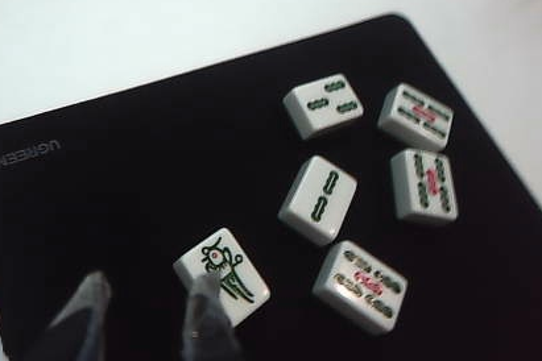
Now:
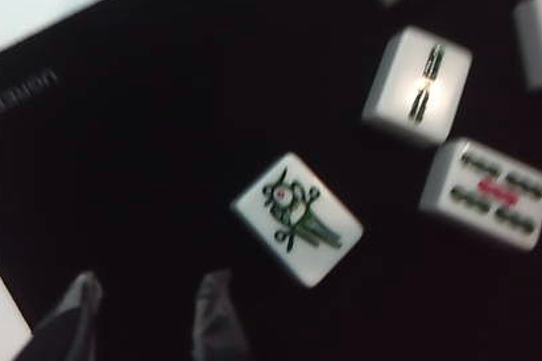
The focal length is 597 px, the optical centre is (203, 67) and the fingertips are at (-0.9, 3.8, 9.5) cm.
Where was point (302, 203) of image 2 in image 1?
[229, 265]
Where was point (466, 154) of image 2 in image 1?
[347, 251]
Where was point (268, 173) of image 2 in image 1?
[207, 238]
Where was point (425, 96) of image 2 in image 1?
[323, 204]
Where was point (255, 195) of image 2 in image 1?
[195, 253]
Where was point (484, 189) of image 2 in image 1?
[359, 278]
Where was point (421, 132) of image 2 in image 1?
[318, 228]
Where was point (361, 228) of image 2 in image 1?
[269, 292]
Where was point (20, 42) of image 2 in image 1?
[40, 114]
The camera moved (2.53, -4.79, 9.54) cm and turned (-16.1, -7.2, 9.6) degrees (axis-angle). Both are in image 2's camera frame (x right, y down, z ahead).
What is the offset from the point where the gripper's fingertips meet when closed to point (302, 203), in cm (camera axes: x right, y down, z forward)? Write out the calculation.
In image 1: (229, 265)
Lens distortion: small
Without the rotation = (229, 265) rotated by (16.1, 7.2, -9.6) degrees = (320, 80)
Parallax in y = 80 − 203 = -123 px
Pixels from centre = 80 − 67 = 13 px
Depth = (focal length × move down − pixels from centre × move ahead) / parallax = (597 × (-4.79) − 13 × 9.54) / (-123) = (-2859.63 − 124.02) / (-123) = -2983.65 / (-123) = 24.3 cm
Right of the camera = (x − centre x) × depth / focal length = (302 − 203) × 24.3 / 597 = 4.0 cm
Down from the camera = (y − centre y) × depth / focal length = (203 − 67) × 24.3 / 597 = 5.5 cm
Offset = (right, down, depth) − fingertips = (4.0, 5.5, 24.3) − (-0.9, 3.8, 9.5) = (4.9, 1.7, 14.8) cm
If I closed now, would that point be between the fingertips? no
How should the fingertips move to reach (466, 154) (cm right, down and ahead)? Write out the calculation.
In image 1: (347, 251)
Lens distortion: small
Without the rotation = (347, 251) rotated by (16.1, 7.2, -9.6) degrees = (437, 50)
Parallax in y = 50 − 154 = -104 px
Pixels from centre = 50 − 67 = -17 px
Depth = (focal length × move down − pixels from centre × move ahead) / parallax = (597 × (-4.79) − (-17) × 9.54) / (-104) = (-2859.63 − (-162.18)) / (-104) = -2697.45 / (-104) = 25.9 cm
Right of the camera ≈ 11.3 cm
Down from the camera ≈ 3.8 cm
Offset = (right, down, depth) − fingertips = (11.3, 3.8, 25.9) − (-0.9, 3.8, 9.5) = (12.2, 0.0, 16.4) cm
If I closed now, would that point be between the fingertips? no
